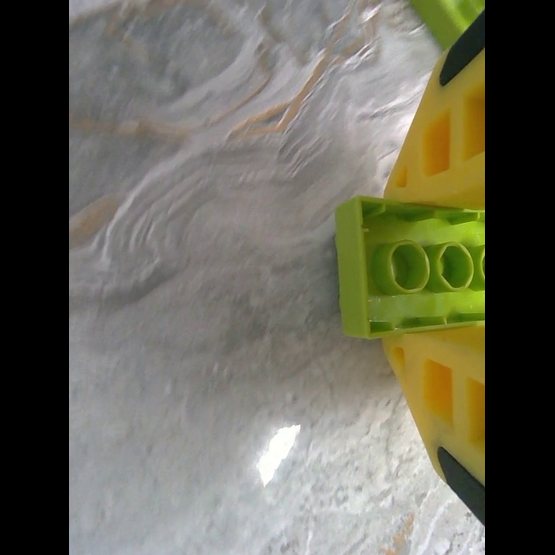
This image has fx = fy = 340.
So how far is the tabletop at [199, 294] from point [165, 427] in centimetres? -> Straight line: 2.9 cm.
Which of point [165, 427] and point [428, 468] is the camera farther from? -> The more distant is point [428, 468].
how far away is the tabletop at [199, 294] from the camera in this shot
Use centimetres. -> Somewhere near 7.6 cm.
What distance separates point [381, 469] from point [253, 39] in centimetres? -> I get 12.0 cm.
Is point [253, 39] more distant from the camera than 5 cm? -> yes
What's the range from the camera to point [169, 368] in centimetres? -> I'd estimate 7.2 cm.
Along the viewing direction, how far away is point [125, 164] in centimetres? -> Estimated at 7.4 cm.
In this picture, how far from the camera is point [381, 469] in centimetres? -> About 8.8 cm from the camera.
